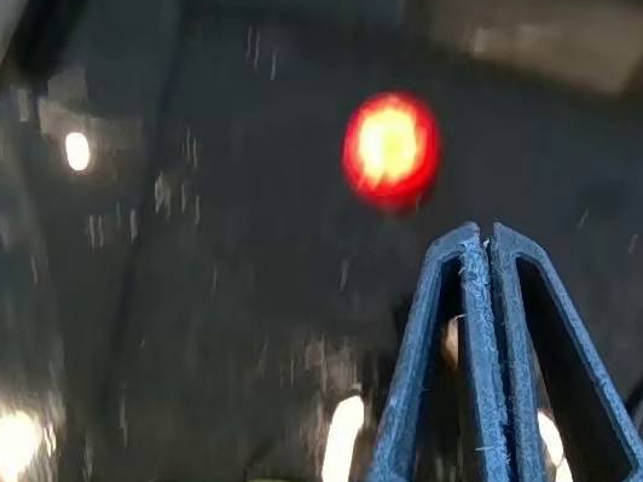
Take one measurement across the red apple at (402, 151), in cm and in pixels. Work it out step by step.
Actual span ≈ 3.7 cm
Opposite edges: (342, 151), (439, 151)
Apparent span = 439 - 342 = 97 px
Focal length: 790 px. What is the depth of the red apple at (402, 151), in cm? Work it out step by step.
Depth = focal length · actual span / apparent span = 790 · 3.7 / 97 = 30.1 cm
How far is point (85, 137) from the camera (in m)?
0.312
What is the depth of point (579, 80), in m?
0.311
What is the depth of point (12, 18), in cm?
31.0
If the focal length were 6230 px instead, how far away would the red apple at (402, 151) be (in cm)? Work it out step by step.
Depth = focal length · actual span / apparent span = 6230 · 3.7 / 97 = 237.6 cm
